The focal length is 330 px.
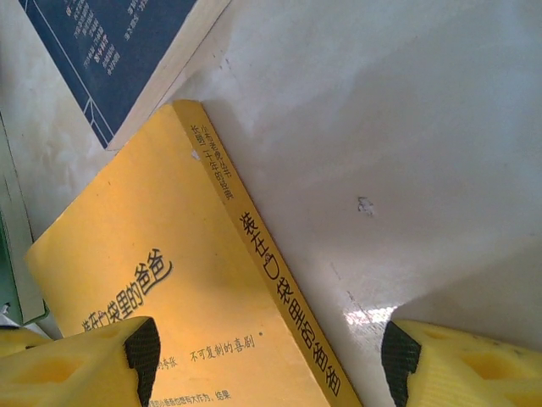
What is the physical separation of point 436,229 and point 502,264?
1.5cm

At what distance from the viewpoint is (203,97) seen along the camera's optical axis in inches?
4.04

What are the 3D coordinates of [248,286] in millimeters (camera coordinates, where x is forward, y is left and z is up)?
(94, 6, -22)

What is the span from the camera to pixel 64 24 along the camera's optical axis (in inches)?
4.62

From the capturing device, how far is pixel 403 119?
2.90 inches

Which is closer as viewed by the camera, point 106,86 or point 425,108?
point 425,108

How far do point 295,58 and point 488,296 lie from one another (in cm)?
7.2

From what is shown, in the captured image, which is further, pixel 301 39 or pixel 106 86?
pixel 106 86

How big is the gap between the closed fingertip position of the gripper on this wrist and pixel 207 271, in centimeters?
2.7

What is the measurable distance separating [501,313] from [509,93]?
0.047 m

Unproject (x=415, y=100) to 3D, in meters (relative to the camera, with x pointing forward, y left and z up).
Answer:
(0.071, -0.031, 0.023)

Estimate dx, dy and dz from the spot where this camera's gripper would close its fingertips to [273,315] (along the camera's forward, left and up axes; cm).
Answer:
(-0.1, 0.0, 0.5)

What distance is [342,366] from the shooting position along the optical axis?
100 millimetres

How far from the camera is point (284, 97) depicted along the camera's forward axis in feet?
0.288

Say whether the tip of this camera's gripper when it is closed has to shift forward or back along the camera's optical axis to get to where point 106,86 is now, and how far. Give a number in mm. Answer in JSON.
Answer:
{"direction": "forward", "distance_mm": 20}

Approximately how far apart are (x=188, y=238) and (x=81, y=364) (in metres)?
0.043

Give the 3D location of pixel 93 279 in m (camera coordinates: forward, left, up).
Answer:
(0.139, 0.075, -0.030)

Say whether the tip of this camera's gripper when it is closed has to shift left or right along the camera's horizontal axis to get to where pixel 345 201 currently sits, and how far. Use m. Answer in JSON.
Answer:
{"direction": "right", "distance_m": 0.018}

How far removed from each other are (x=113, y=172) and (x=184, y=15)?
5.6 centimetres

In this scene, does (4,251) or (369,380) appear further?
(4,251)

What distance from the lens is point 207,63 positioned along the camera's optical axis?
0.098m

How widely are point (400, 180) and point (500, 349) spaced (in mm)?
42

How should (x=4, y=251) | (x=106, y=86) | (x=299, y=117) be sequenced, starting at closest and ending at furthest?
(x=299, y=117), (x=106, y=86), (x=4, y=251)

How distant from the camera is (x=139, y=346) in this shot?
82mm

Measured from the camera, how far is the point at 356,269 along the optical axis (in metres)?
0.090

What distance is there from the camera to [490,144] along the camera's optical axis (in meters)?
0.066

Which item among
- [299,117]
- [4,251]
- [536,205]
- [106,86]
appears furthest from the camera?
[4,251]
